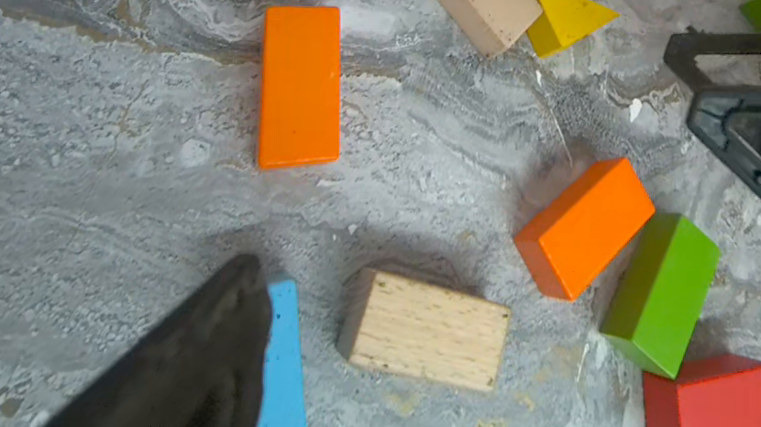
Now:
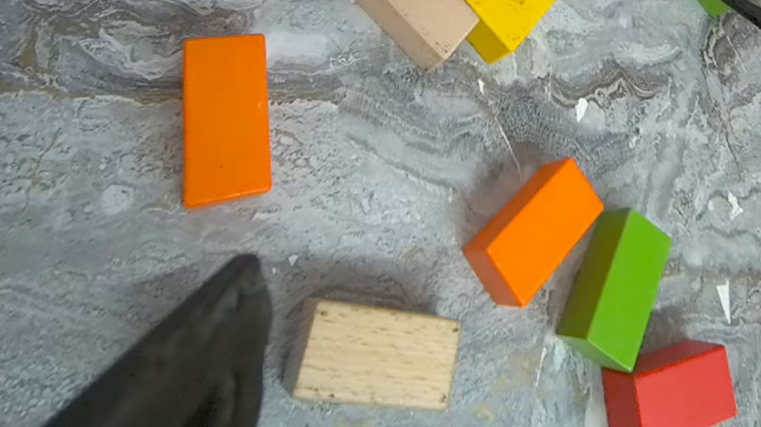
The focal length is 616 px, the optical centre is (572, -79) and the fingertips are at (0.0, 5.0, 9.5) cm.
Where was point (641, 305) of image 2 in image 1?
[687, 313]
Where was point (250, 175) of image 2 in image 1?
[320, 143]
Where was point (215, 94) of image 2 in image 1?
[290, 62]
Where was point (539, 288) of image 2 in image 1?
[587, 284]
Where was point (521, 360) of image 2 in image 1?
[563, 353]
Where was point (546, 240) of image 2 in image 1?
[597, 237]
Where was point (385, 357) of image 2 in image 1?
[437, 334]
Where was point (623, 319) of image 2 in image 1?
[669, 325]
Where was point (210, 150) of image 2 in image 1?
[284, 115]
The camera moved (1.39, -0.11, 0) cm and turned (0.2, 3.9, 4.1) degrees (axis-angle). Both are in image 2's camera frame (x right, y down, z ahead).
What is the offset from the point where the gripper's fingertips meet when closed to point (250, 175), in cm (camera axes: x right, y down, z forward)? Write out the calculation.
Match in image 1: (320, 143)
Lens distortion: small
Without the rotation = (320, 143) rotated by (-0.2, -3.9, -4.1) degrees = (287, 172)
Disparity in x = 287 - 250 = 37 px
Pixels from centre = 287 - 572 = -285 px
Depth = (focal length · move right - pixels from centre · move ahead) / disparity = (616 · 1.39 - (-285) · 0) / 37 = (856.24 - 0) / 37 = 856.24 / 37 = 23.1 cm
Right of the camera ≈ -12.1 cm
Down from the camera ≈ 8.9 cm
From the fingertips = (right, down, depth) - fingertips = (-12.1, 8.9, 23.1) - (0.0, 5.0, 9.5) = (-12.1, 3.9, 13.6) cm
Is that point where the fingertips would close? no
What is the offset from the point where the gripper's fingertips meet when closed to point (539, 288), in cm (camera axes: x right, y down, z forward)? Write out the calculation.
Match in image 1: (587, 284)
Lens distortion: small
Without the rotation = (587, 284) rotated by (-0.2, -3.9, -4.1) degrees = (571, 286)
Disparity in x = 571 - 539 = 32 px
Pixels from centre = 571 - 572 = -1 px
Depth = (focal length · move right - pixels from centre · move ahead) / disparity = (616 · 1.39 - (-1) · 0) / 32 = (856.24 - 0) / 32 = 856.24 / 32 = 26.8 cm
Right of the camera ≈ -1.4 cm
Down from the camera ≈ 14.9 cm
From the fingertips = (right, down, depth) - fingertips = (-1.4, 14.9, 26.8) - (0.0, 5.0, 9.5) = (-1.4, 9.9, 17.3) cm
Is that point where the fingertips would close? no
